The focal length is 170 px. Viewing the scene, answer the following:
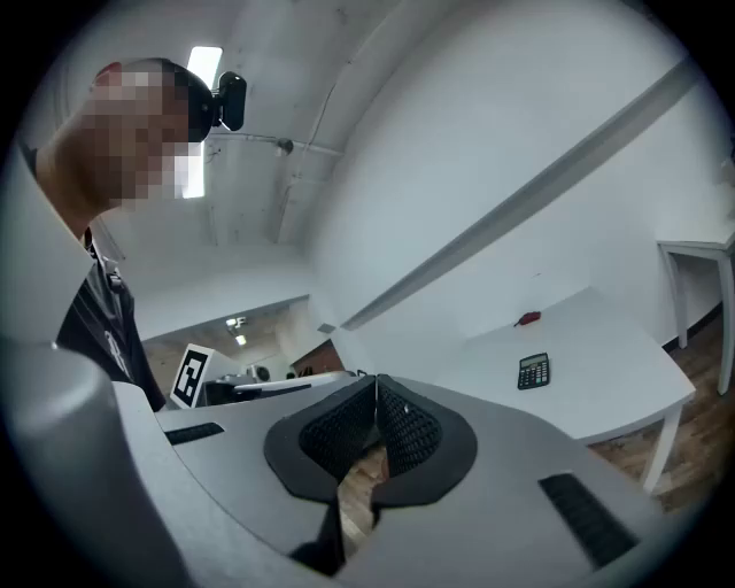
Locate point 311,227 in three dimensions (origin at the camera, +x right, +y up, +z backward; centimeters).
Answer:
(-83.4, 88.2, -226.6)

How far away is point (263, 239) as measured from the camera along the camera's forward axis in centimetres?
229.4

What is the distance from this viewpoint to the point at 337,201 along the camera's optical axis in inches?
69.73

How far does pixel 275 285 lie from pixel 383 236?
1.57 m

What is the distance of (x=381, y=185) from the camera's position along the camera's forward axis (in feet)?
4.33

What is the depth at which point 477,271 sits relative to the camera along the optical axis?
3.598ft

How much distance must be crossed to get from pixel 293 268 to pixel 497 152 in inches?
100.01

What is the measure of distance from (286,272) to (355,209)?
135.2cm

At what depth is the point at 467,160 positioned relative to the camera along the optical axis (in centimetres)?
82.6

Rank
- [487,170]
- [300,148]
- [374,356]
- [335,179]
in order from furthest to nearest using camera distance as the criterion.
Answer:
[374,356], [335,179], [300,148], [487,170]

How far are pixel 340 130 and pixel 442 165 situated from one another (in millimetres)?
1154

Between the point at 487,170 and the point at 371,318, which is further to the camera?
the point at 371,318

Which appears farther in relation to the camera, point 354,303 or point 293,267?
point 293,267

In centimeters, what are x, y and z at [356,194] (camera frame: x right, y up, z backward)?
(-14.7, 93.2, -154.5)

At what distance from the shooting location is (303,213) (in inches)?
84.62

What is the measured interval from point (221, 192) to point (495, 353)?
279.9cm

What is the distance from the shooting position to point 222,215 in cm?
162.7

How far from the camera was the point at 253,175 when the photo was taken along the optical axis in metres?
1.46

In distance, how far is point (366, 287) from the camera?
1.71m

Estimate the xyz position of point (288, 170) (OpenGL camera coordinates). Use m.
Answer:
(-0.912, 1.329, -1.578)

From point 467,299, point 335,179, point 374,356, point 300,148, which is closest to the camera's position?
point 467,299

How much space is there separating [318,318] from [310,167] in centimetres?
185.3
